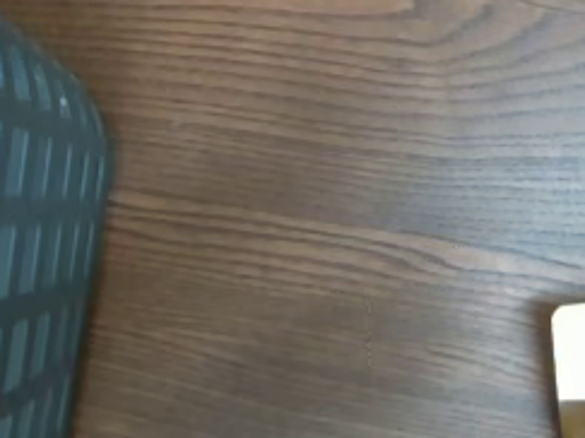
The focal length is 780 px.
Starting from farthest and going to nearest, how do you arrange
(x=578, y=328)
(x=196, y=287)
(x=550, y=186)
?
(x=196, y=287) > (x=550, y=186) > (x=578, y=328)

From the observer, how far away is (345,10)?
1.316 ft

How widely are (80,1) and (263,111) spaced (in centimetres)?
11.8

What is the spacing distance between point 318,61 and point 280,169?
0.060m

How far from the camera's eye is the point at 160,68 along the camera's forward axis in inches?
16.36

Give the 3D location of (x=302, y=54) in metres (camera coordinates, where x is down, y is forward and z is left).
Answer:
(-0.086, 0.404, -0.005)

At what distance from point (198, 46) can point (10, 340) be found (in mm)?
189

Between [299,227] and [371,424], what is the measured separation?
10.6 cm

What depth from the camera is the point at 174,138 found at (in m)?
0.414

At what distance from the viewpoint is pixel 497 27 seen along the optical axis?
389 millimetres

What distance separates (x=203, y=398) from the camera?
1.348 ft

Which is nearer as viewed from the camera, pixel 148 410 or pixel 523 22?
pixel 523 22

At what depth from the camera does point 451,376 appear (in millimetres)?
391

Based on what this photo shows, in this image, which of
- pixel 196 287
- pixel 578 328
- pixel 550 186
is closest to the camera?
pixel 578 328

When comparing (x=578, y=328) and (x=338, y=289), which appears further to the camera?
(x=338, y=289)

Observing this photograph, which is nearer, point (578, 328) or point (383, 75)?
point (578, 328)

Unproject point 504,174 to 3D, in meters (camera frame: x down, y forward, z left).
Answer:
(-0.022, 0.388, -0.106)

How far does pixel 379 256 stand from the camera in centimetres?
39.7

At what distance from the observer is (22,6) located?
0.427 meters

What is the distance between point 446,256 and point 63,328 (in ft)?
0.609

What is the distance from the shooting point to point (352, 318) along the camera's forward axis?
0.399 meters

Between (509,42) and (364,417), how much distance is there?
203 millimetres

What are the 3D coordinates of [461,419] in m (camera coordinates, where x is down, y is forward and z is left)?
(0.100, 0.391, -0.084)
